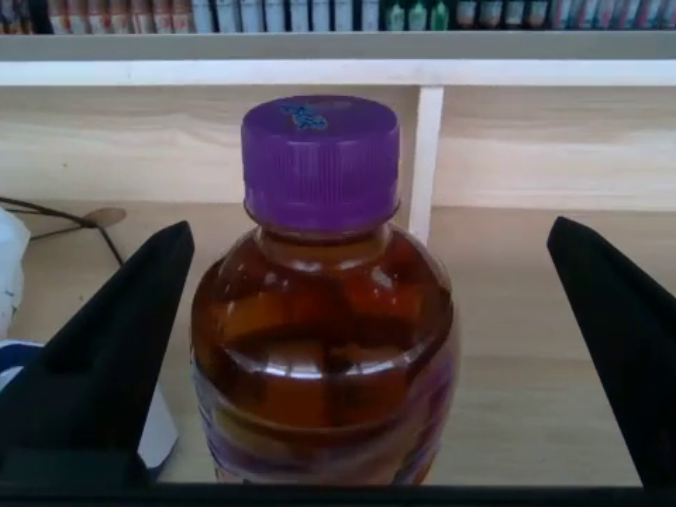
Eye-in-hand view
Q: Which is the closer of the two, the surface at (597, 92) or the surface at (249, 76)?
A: The surface at (249, 76).
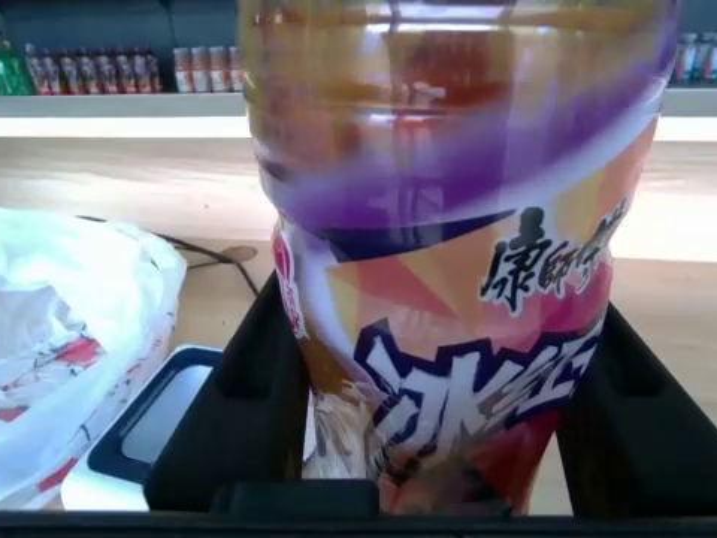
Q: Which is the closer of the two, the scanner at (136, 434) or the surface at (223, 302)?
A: The scanner at (136, 434).
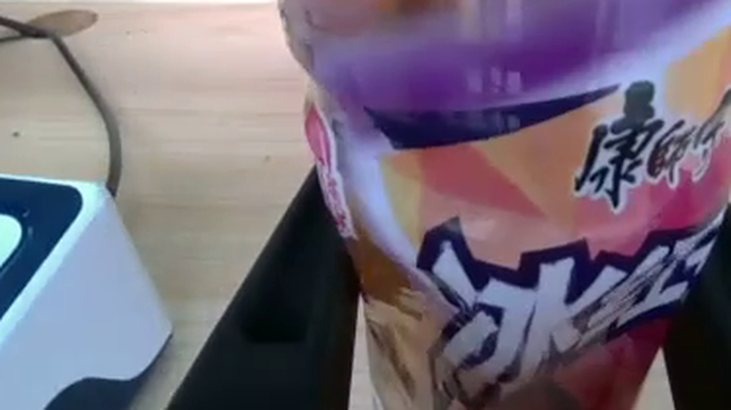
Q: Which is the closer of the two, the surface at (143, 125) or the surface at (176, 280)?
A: The surface at (176, 280).
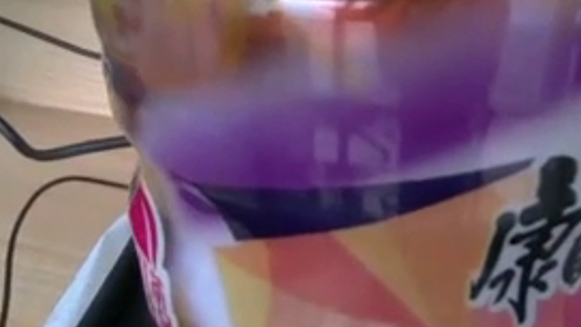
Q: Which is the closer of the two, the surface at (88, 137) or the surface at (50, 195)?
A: The surface at (50, 195).
